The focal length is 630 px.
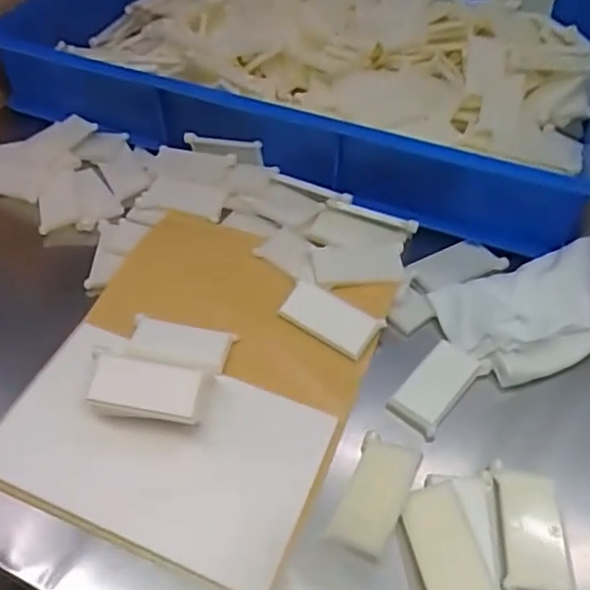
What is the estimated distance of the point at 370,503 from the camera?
15.34 inches

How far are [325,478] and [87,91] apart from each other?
43.5 cm

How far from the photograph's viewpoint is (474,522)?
378 millimetres

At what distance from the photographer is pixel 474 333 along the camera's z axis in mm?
474

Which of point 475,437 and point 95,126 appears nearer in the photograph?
point 475,437

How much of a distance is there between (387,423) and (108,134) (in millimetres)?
402

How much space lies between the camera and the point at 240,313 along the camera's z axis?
0.481 m

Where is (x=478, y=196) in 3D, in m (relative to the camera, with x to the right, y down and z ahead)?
(0.150, -0.082, 0.527)

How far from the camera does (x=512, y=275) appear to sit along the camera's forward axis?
20.14 inches

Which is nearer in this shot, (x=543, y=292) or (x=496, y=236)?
(x=543, y=292)

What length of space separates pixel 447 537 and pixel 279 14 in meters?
0.534

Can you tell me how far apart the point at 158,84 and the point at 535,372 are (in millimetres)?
400

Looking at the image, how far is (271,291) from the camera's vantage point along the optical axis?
1.622 feet

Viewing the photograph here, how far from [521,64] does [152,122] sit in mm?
362

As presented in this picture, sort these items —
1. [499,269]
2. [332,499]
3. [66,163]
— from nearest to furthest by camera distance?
[332,499]
[499,269]
[66,163]

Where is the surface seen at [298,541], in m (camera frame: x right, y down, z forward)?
(0.002, 0.146, 0.377)

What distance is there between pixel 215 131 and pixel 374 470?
1.109ft

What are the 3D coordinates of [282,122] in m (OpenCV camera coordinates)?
(-0.011, -0.148, 0.541)

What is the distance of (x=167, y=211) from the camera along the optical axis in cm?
56.6

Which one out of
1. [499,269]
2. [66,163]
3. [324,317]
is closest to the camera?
[324,317]

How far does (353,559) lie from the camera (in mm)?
368

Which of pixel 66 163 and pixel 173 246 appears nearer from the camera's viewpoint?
pixel 173 246

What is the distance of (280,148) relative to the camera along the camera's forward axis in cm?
55.7
